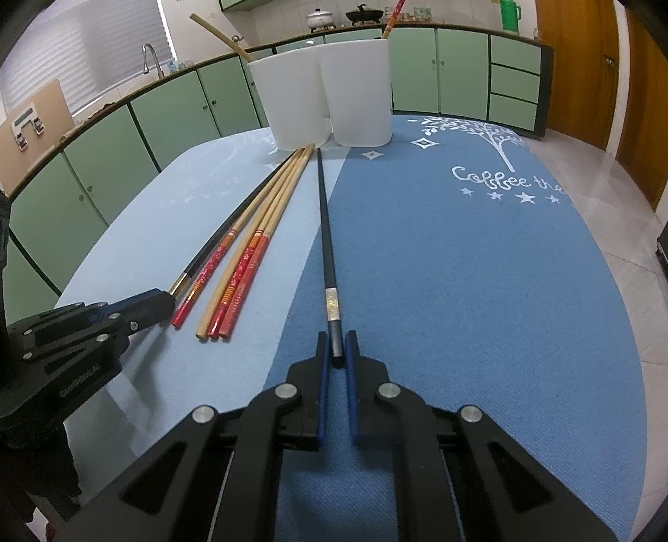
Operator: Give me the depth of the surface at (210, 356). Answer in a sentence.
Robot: Measured from the camera, the surface at (210, 356) is 0.132m away.
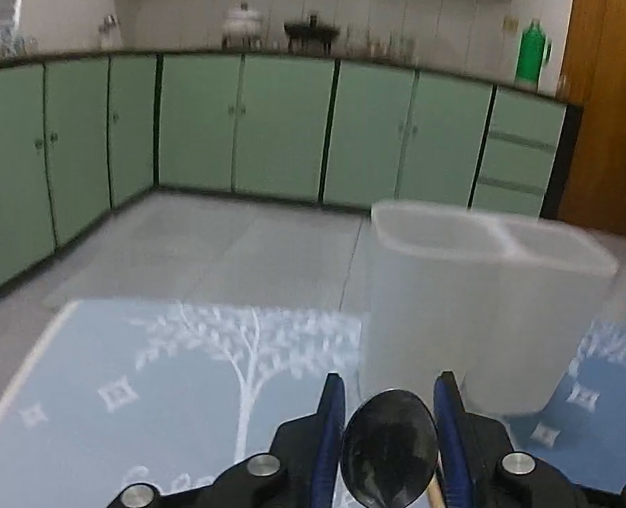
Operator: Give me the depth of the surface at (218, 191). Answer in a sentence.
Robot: Measured from the camera, the surface at (218, 191) is 2.164m away.
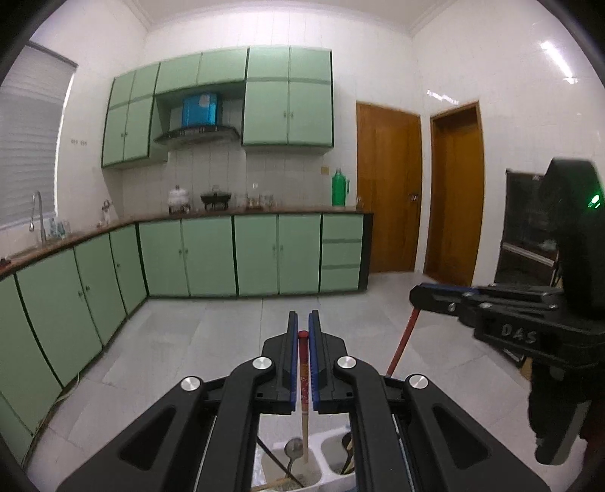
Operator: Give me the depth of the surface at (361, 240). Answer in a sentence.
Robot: Measured from the camera, the surface at (361, 240) is 1.984m away.
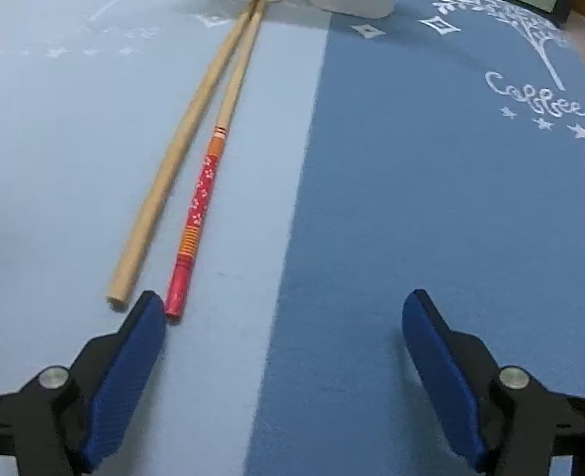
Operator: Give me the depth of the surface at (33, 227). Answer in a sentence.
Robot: Measured from the camera, the surface at (33, 227) is 0.141m away.
